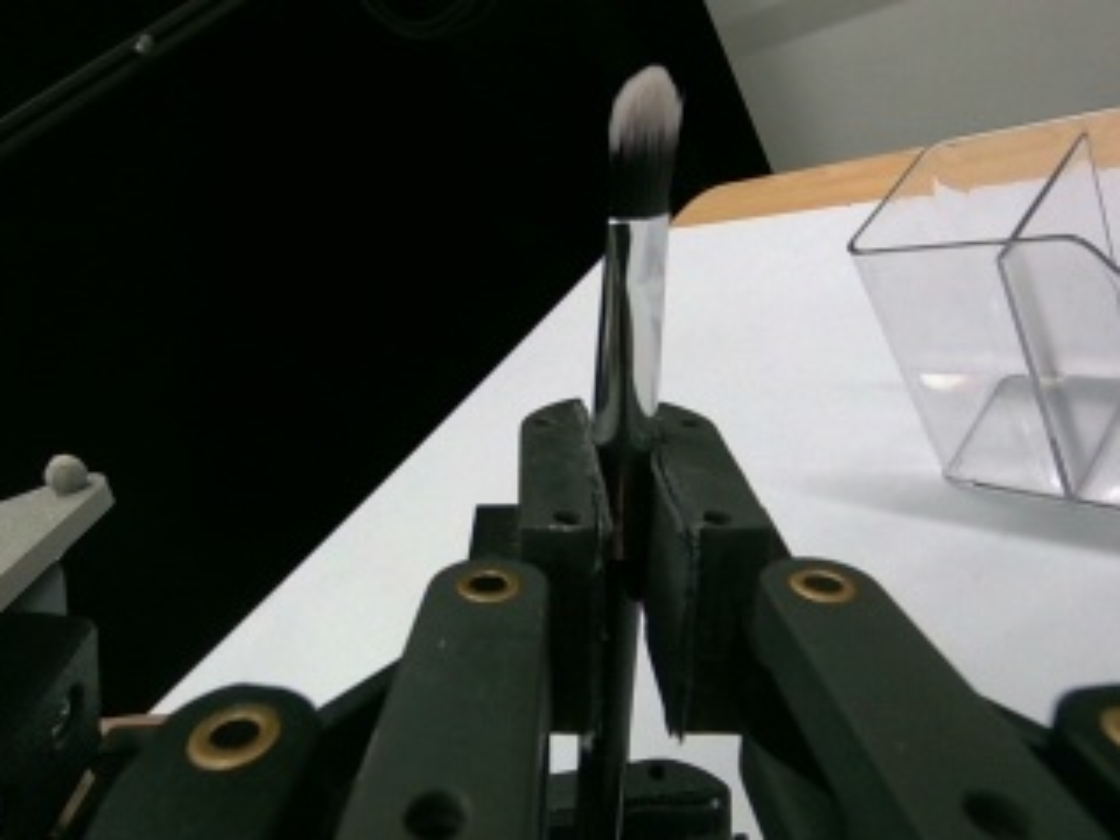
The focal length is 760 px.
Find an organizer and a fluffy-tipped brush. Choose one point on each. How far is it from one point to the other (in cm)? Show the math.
Organizer: pixel (1072, 246), depth ≈ 17.7 cm
Fluffy-tipped brush: pixel (649, 103), depth ≈ 7.9 cm
Difference across the image ≈ 11.3 cm
Depth difference = 17.7 - 7.9 = 9.8 cm
Distance = sqrt(difference across the image^2 + depth difference^2) = sqrt(11.3^2 + 9.8^2) = 15.0 cm
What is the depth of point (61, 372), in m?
1.05
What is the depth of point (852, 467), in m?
0.30
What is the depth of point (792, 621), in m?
0.07
